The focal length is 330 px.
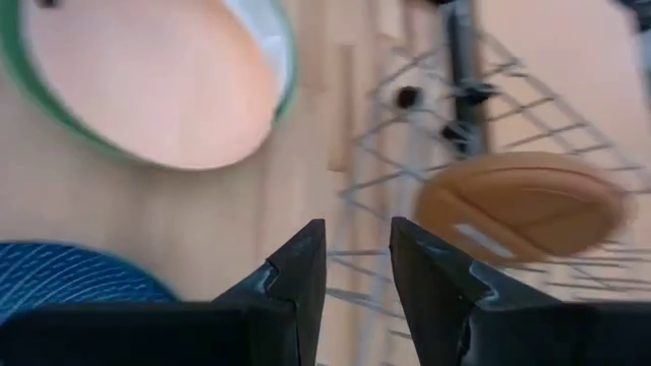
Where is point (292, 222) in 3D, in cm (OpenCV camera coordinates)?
(-3.7, 4.6, 37.1)

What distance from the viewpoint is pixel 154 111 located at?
303 mm

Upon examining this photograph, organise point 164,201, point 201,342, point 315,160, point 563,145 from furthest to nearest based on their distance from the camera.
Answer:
point 563,145
point 315,160
point 164,201
point 201,342

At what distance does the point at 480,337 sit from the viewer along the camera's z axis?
5.6 cm

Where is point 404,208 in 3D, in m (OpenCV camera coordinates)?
(0.107, 0.038, 0.450)

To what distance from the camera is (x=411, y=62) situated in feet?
1.697

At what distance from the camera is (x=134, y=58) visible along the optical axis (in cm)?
30.4

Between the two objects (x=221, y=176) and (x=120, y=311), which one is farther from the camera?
(x=221, y=176)

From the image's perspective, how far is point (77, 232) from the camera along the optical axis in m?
0.277

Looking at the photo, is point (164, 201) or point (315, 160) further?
point (315, 160)

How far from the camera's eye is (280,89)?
1.226 ft

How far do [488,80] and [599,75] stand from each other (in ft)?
1.597

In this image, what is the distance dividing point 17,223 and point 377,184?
0.360 meters

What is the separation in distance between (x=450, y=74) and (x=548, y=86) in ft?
1.032

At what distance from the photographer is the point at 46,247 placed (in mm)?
225

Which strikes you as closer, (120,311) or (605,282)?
(120,311)

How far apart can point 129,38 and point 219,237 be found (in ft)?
0.672

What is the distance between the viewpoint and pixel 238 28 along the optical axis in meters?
0.361

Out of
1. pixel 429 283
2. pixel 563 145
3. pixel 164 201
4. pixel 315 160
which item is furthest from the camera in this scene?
pixel 563 145

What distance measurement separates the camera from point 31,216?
265 millimetres

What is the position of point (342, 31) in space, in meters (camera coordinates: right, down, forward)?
(0.024, -0.210, 0.465)

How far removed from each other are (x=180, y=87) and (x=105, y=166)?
0.099 meters

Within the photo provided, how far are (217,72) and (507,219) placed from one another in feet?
1.032
